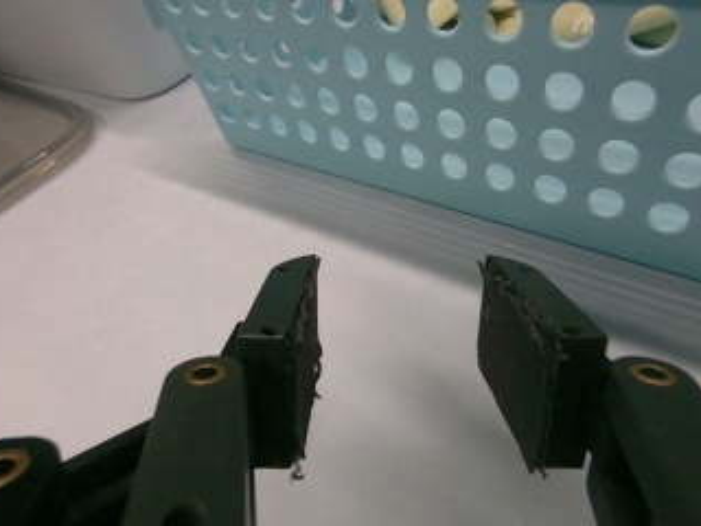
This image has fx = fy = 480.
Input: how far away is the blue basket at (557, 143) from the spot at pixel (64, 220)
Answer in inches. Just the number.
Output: 7.9
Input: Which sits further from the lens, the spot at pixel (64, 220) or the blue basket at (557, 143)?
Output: spot at pixel (64, 220)
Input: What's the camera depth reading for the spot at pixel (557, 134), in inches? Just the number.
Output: 4.7
